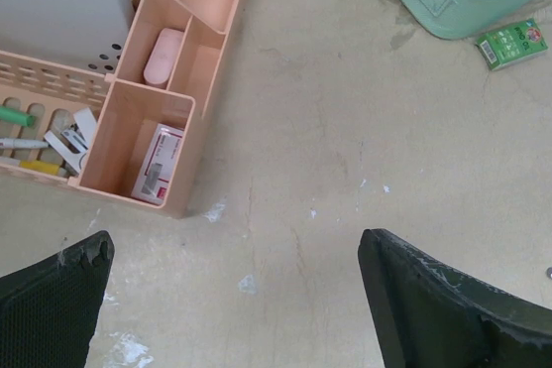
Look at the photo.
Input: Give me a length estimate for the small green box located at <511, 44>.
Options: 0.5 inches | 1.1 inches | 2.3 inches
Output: 2.3 inches
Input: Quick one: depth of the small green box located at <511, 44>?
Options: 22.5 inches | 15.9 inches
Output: 15.9 inches
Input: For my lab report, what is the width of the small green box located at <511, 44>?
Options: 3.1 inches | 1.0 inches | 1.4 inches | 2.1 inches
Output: 1.4 inches
